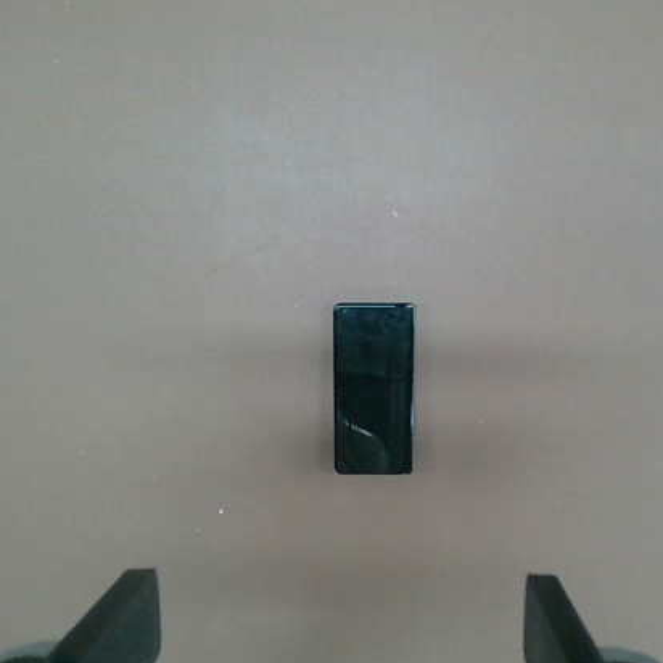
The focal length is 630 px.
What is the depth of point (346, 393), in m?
0.555
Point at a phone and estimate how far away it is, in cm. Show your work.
Location: (372, 330)
Edge pixels: (374, 304), (374, 473)
Size in the image = 473 − 304 = 169 px
Physical size ≈ 15.4 cm
Distance = focal length × physical size / size in the image = 630 × 15.4 / 169 = 57.4 cm
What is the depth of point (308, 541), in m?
0.593
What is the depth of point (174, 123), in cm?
52.3
